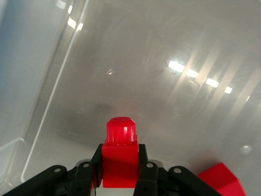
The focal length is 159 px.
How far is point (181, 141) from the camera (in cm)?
20.0
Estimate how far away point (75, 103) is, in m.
0.179
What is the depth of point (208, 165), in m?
0.212
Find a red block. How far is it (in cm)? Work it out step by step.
Position in the image: (120, 151)
Endpoints: (101, 152), (139, 152)
Apparent span = 139 - 101 = 38 px
Real span ≈ 3.1 cm
Depth = focal length · real span / apparent span = 159 · 3.1 / 38 = 13.0 cm
